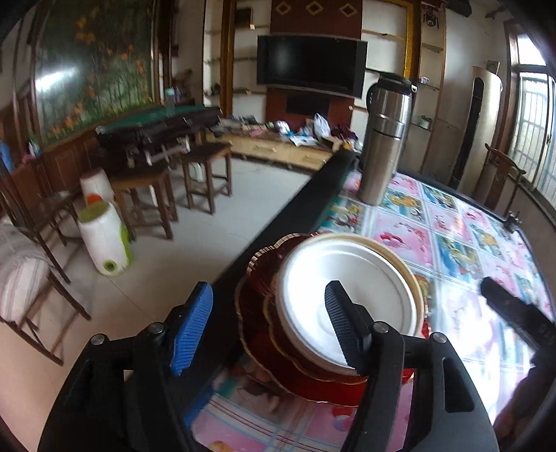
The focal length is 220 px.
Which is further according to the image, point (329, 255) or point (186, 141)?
point (186, 141)

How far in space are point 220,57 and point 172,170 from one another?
1620 mm

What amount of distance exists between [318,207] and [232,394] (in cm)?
32.5

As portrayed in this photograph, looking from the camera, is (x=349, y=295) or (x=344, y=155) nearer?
(x=349, y=295)

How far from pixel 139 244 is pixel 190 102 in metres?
2.488

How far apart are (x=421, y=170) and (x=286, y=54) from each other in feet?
6.282

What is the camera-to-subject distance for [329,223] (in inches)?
14.02

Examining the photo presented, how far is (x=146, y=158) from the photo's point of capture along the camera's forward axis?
1.415 meters

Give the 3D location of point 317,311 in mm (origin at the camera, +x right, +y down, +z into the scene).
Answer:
(33, 71, 168)

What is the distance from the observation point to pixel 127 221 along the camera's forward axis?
1.170 metres

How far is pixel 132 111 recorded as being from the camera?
6.784ft

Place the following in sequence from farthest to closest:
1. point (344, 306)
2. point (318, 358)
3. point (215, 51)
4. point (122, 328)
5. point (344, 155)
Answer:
point (215, 51) > point (122, 328) > point (344, 155) > point (318, 358) > point (344, 306)

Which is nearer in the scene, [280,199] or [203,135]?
[280,199]

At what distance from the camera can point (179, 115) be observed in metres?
1.273

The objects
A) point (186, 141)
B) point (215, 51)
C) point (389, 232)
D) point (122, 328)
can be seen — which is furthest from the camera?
point (215, 51)

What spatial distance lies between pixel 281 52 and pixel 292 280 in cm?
255.5

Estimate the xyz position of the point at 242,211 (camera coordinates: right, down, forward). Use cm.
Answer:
(-26.4, -11.0, 160.9)

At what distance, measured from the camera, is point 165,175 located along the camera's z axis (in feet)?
4.089

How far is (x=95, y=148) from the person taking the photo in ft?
5.469

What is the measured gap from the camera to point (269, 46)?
5.950ft

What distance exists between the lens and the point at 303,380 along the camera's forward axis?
133 millimetres

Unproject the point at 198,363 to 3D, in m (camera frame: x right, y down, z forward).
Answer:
(-0.072, 0.127, 0.162)

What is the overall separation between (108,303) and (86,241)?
14.81 inches
